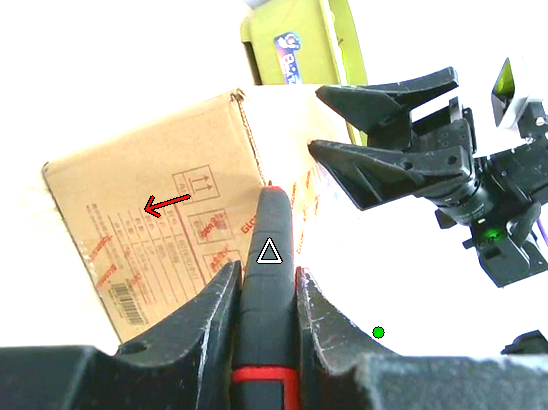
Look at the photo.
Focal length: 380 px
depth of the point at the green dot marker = 94.5cm
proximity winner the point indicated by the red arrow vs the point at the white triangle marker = the point at the white triangle marker
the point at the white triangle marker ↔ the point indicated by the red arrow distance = 17.2cm
